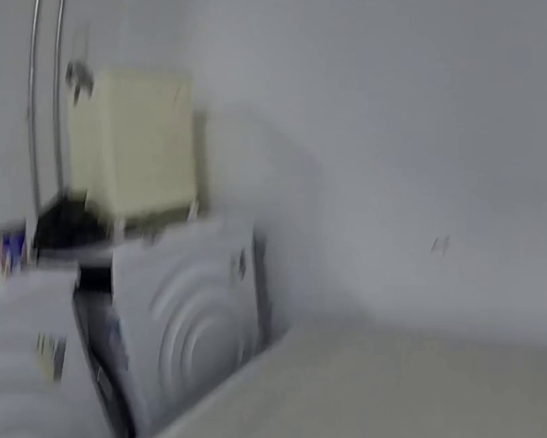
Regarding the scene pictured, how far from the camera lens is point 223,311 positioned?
1162 millimetres

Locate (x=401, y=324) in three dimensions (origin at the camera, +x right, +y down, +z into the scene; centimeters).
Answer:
(41.0, 33.6, 116.6)

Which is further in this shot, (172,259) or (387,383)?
(172,259)

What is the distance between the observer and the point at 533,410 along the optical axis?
1.965ft

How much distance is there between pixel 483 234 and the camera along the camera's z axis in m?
1.000

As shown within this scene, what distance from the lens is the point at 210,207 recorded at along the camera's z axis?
1.540 metres

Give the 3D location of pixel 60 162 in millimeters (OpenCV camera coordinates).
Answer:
(-976, -298, 1642)

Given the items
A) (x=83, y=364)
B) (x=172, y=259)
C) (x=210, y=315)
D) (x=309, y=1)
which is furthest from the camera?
(x=309, y=1)

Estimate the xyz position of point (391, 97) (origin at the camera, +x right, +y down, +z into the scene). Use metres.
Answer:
(0.336, -0.377, 1.111)

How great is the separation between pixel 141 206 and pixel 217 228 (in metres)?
0.279

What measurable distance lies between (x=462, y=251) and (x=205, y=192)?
98.0 centimetres

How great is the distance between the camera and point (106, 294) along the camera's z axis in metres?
0.848

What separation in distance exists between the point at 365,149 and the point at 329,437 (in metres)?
0.848

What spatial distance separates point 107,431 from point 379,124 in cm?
111.5

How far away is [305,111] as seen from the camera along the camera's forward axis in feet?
4.177

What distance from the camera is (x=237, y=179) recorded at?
145.3 cm

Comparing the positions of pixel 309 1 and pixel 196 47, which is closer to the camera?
pixel 309 1

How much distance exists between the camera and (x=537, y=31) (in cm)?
85.1

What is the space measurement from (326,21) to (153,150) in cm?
68.7

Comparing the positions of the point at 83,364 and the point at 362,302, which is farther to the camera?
the point at 362,302

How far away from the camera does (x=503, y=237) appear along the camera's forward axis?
0.970m

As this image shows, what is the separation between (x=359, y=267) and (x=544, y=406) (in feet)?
2.378

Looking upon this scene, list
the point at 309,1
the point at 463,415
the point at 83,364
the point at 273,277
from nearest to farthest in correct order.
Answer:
the point at 463,415, the point at 83,364, the point at 309,1, the point at 273,277
